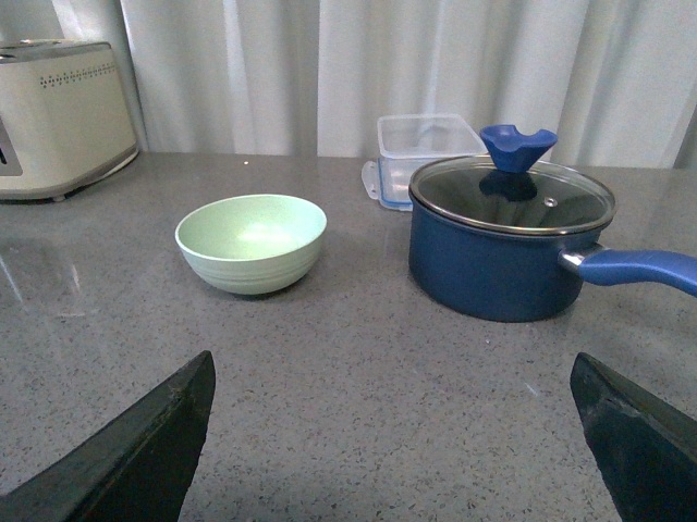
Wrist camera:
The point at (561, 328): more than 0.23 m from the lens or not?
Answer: Yes.
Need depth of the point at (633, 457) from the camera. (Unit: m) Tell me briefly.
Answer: About 0.081 m from the camera.
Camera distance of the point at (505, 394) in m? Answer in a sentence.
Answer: It's about 0.289 m away.
